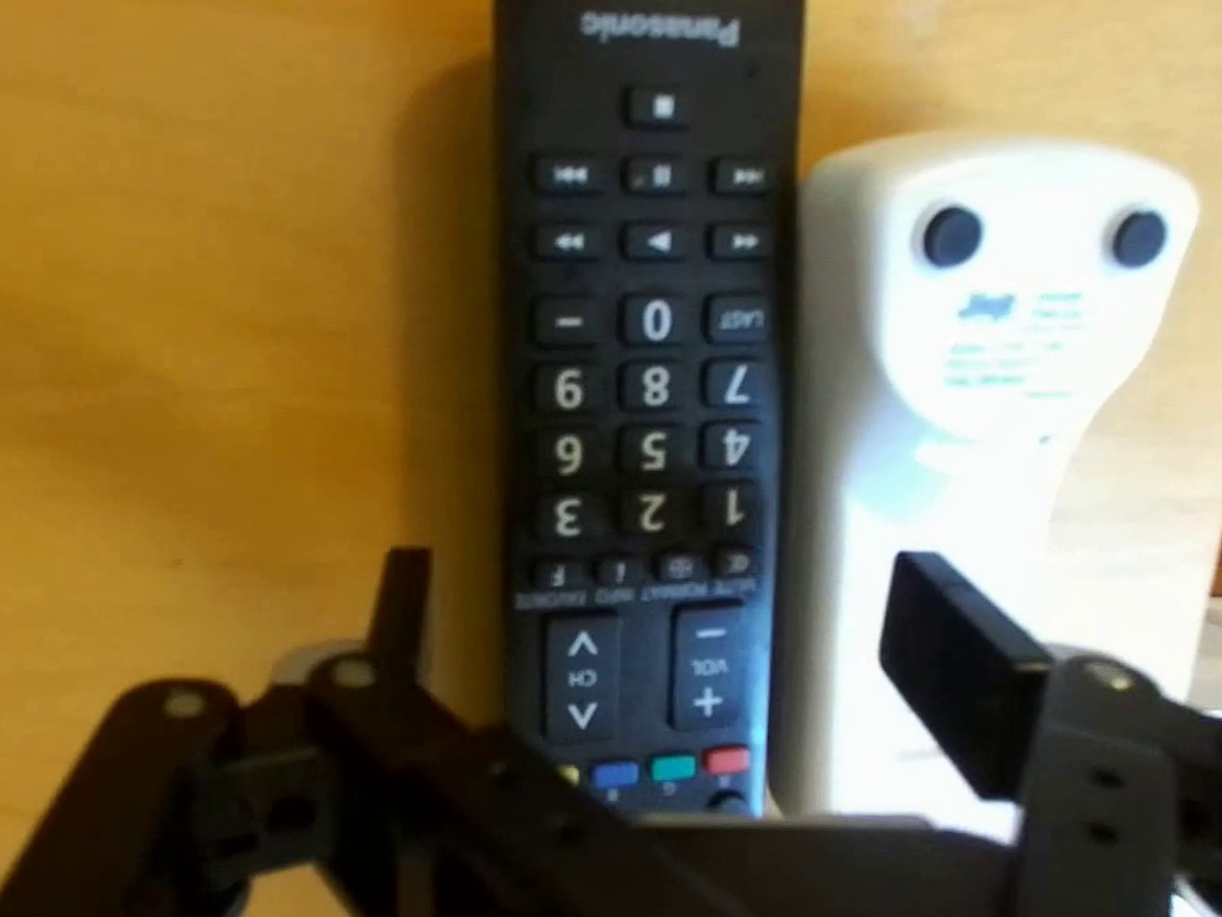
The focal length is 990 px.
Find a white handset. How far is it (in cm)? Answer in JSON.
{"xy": [991, 248], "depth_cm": 14.8}
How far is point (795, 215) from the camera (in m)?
0.16
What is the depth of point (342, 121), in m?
0.17
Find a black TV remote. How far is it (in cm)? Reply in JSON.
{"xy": [649, 85], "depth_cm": 15.1}
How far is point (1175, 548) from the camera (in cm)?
21.8
